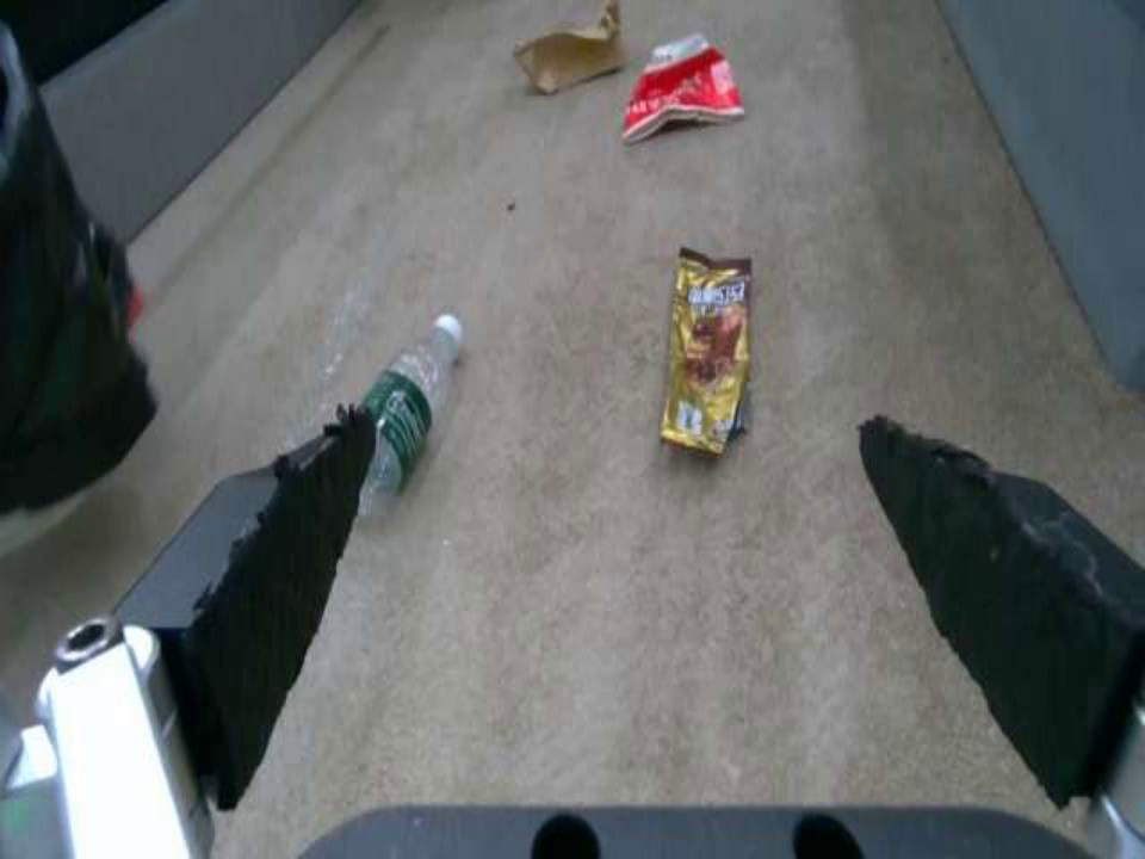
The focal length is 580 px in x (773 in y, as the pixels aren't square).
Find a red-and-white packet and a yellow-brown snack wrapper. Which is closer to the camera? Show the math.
Red-and-white packet: at (686, 81), depth ~ 79.5 cm
Yellow-brown snack wrapper: at (710, 356), depth ~ 52.5 cm
Comparison: 52.5 < 79.5
Closer: yellow-brown snack wrapper
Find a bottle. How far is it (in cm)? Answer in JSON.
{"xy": [407, 397], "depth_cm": 50.7}
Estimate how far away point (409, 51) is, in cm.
121.4
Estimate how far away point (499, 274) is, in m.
0.68
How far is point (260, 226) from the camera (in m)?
0.88
